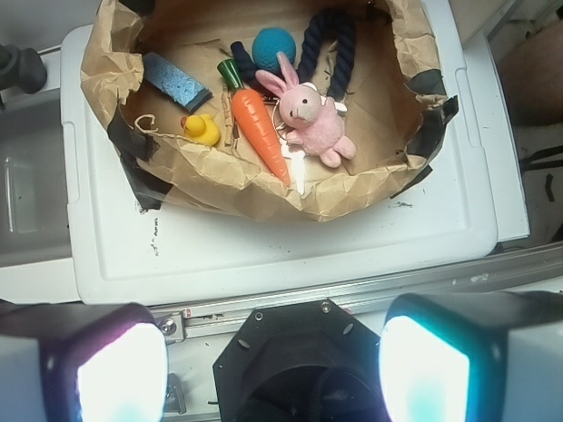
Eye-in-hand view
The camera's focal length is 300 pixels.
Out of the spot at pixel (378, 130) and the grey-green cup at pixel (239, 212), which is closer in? This image doesn't seem to have a grey-green cup in it.
Find how much deeper the spot at pixel (49, 59) is than the paper-bag basket at pixel (215, 188) in this image. Estimated 134mm.
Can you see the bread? No
